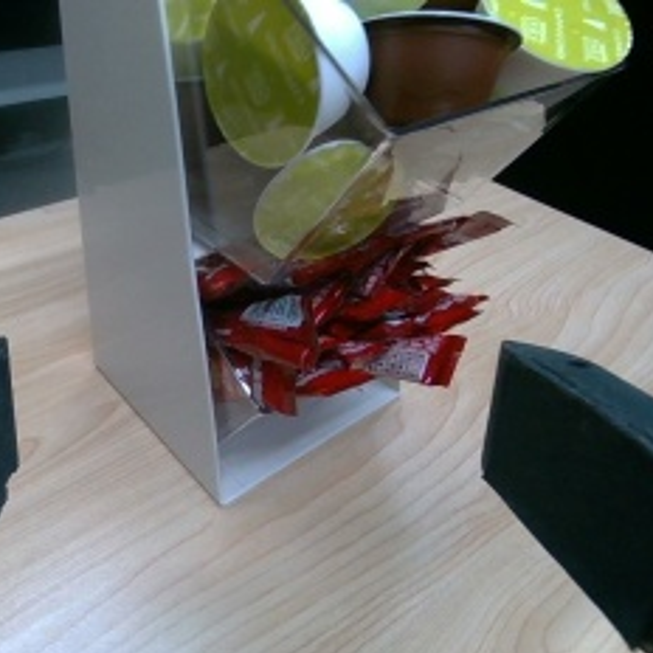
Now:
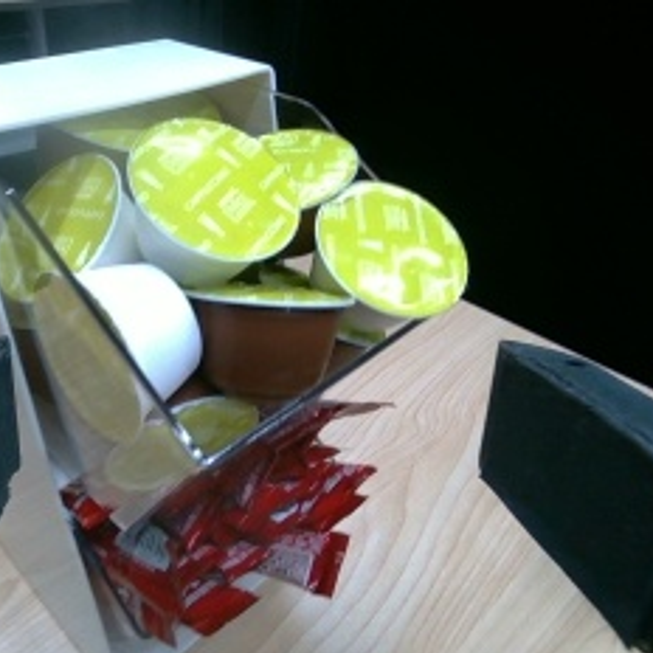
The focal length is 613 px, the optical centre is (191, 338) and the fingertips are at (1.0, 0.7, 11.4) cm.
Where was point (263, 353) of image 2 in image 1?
[433, 73]
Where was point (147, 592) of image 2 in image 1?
[275, 352]
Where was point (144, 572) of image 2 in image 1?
[275, 332]
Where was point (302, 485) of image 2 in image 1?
[416, 301]
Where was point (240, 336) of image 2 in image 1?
[411, 56]
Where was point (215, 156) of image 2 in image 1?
out of view
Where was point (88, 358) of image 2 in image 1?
[264, 68]
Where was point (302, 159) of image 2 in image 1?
out of view
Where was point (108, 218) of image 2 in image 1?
out of view
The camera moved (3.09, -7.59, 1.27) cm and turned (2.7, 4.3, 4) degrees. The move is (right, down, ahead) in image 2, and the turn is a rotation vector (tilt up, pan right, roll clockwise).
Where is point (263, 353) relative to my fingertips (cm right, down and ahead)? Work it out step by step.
Match in image 1: (433, 73)
Lens distortion: small
With the camera's turn undone = (433, 73) rotated by (-2.7, -4.3, -4) degrees = (360, 99)
Disparity in y = 99 − 353 = -254 px
Pixels from centre = 99 − 338 = -239 px
Depth = (focal length × move down − pixels from centre × move ahead) ÷ disparity = (613 × (-7.59) − (-239) × 1.27) ÷ (-254) = (-4652.67 − (-303.53)) ÷ (-254) = -4349.14 ÷ (-254) = 17.1 cm
Right of the camera = (x − centre x) × depth ÷ focal length = (263 − 191) × 17.1 ÷ 613 = 2.0 cm
Down from the camera = (y − centre y) × depth ÷ focal length = (353 − 338) × 17.1 ÷ 613 = 0.4 cm
From the fingertips = (right, down, depth) − fingertips = (2.0, 0.4, 17.1) − (1.0, 0.7, 11.4) = (1.0, -0.3, 5.7) cm
Is that point where the fingertips would close? no
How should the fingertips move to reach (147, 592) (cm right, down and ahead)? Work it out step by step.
Match in image 1: (275, 352)
Lens distortion: small
With the camera's turn undone = (275, 352) rotated by (-2.7, -4.3, -4) degrees = (230, 376)
Disparity in y = 376 − 592 = -216 px
Pixels from centre = 376 − 338 = 38 px
Depth = (focal length × move down − pixels from centre × move ahead) ÷ disparity = (613 × (-7.59) − 38 × 1.27) ÷ (-216) = (-4652.67 − 48.26) ÷ (-216) = -4700.93 ÷ (-216) = 21.8 cm
Right of the camera = (x − centre x) × depth ÷ focal length = (147 − 191) × 21.8 ÷ 613 = -1.6 cm
Down from the camera = (y − centre y) × depth ÷ focal length = (592 − 338) × 21.8 ÷ 613 = 9.0 cm
From the fingertips = (right, down, depth) − fingertips = (-1.6, 9.0, 21.8) − (1.0, 0.7, 11.4) = (-2.6, 8.3, 10.4) cm
Is that point where the fingertips would close? no
